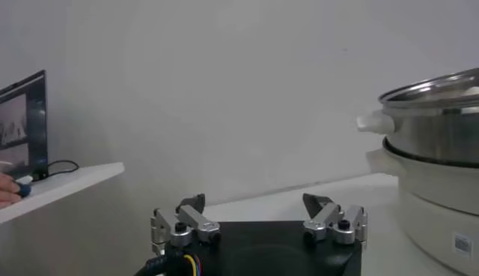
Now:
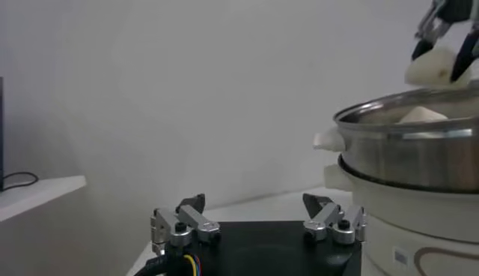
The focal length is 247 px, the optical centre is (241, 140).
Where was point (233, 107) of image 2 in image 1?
[264, 96]
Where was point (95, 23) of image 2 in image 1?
[129, 16]
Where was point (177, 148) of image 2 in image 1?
[207, 138]
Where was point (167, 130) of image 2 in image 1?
[198, 120]
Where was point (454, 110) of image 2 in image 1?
out of view
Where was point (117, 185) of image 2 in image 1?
[149, 174]
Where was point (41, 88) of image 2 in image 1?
[79, 80]
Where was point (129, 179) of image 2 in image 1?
[160, 169]
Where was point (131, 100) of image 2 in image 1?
[163, 91]
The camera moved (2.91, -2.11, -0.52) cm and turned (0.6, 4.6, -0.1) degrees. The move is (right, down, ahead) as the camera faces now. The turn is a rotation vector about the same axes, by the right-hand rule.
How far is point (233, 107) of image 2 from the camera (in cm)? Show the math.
Match in image 1: (264, 96)
Lens distortion: small
With the camera's turn undone = (264, 96) rotated by (-0.6, -4.6, 0.1) degrees = (244, 99)
Parallax in x = 244 - 233 = 11 px
Pixels from centre = 244 - 241 = 3 px
Depth = (focal length × move right - pixels from centre × move ahead) / parallax = (247 × 2.91 - 3 × (-0.52)) / 11 = (718.77 - (-1.56)) / 11 = 720.33 / 11 = 65.5 cm
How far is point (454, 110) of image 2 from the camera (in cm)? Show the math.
Match in image 1: out of view, so can't triangulate
Estimated depth ≈ 40.8 cm
